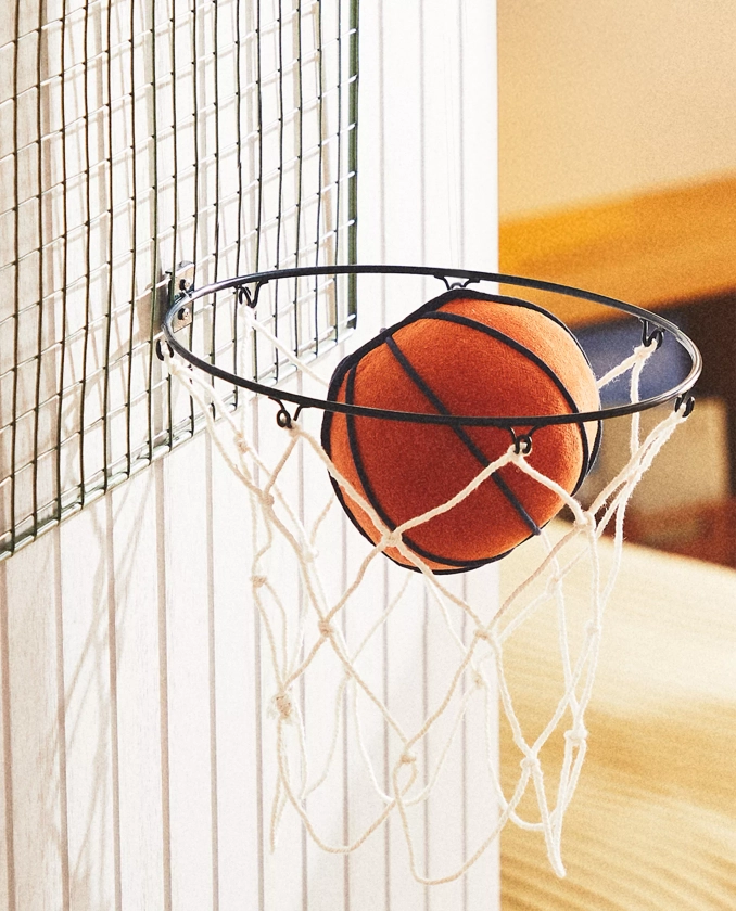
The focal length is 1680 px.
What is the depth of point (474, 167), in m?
1.17
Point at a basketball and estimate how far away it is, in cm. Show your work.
Pixel: (448, 458)
Edges: (375, 542), (546, 312)
Size in pixels = sqrt((546 - 375)^2 + (542 - 312)^2) = 287 px
Actual size: about 12.5 cm
Distance from the camera = focal length * actual size / size in pixels = 1680 * 12.5 / 287 = 73.2 cm
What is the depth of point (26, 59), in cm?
81.5
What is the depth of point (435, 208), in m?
1.13
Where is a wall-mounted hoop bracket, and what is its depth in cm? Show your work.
Pixel: (181, 295)
Edges: (177, 331), (185, 261)
Size in pixels = sqrt((185 - 177)^2 + (331 - 261)^2) = 70 px
Actual size: about 3.8 cm
Distance from the camera = focal length * actual size / size in pixels = 1680 * 3.8 / 70 = 91.2 cm
